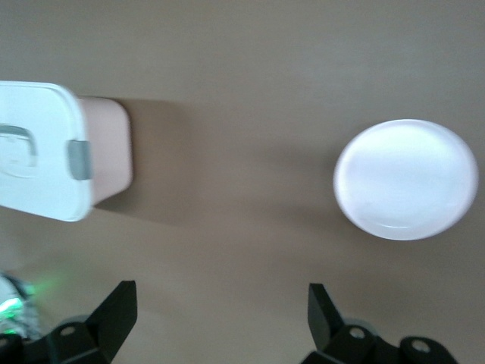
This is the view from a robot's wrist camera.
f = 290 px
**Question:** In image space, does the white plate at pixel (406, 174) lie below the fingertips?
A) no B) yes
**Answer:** A) no

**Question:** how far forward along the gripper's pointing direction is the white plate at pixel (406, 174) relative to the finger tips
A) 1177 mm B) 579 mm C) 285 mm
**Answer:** C) 285 mm

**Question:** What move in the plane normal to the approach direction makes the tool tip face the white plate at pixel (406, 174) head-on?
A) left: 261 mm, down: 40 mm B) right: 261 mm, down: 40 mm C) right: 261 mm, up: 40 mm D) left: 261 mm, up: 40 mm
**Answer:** C) right: 261 mm, up: 40 mm

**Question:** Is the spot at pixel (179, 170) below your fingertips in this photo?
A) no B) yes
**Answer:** A) no

